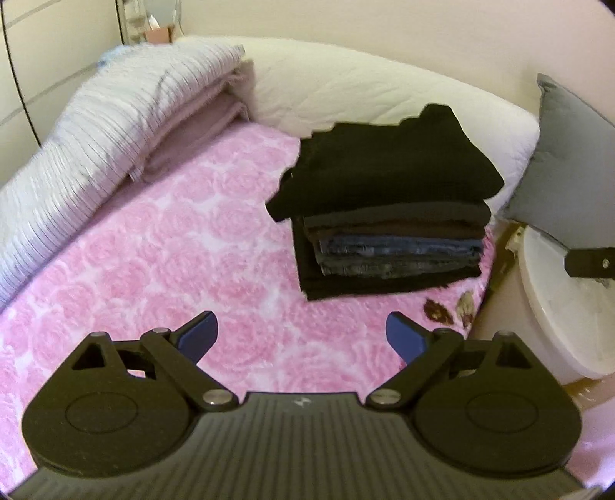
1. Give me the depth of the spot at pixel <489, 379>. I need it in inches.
2.4 in
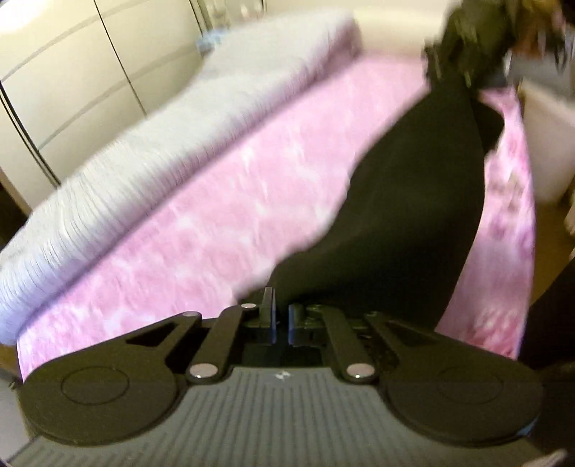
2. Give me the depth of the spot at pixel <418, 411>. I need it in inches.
1.8 in
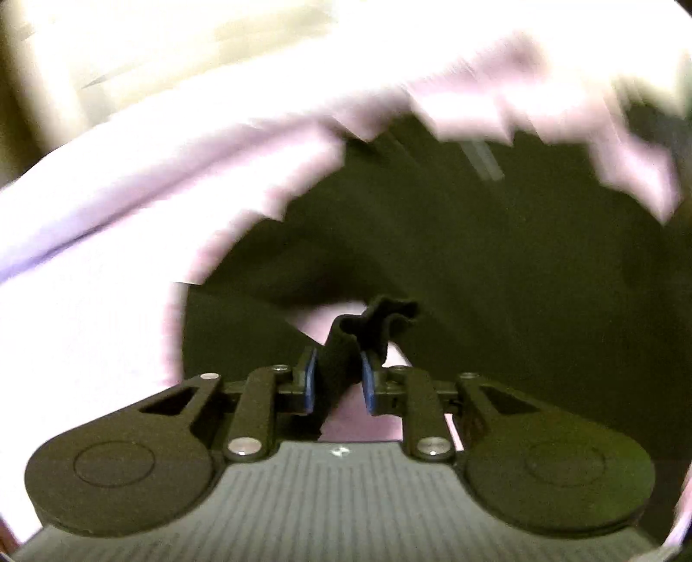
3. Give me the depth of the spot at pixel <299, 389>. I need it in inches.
4.1 in
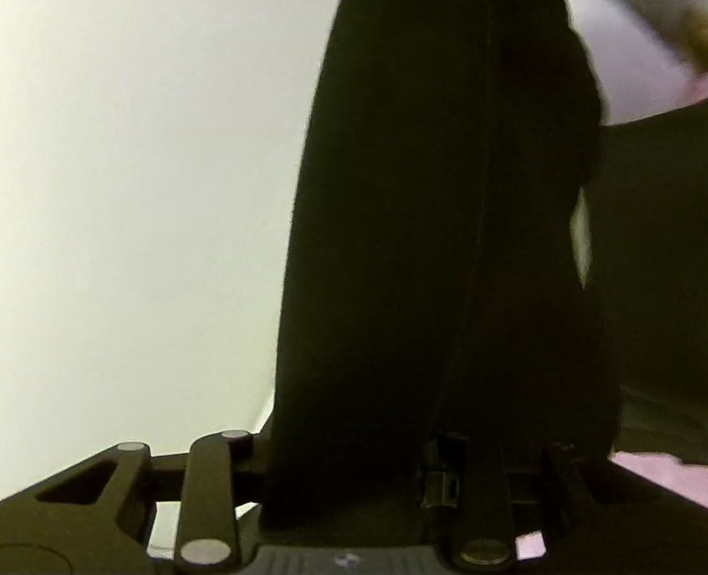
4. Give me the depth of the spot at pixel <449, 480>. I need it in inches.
3.9 in
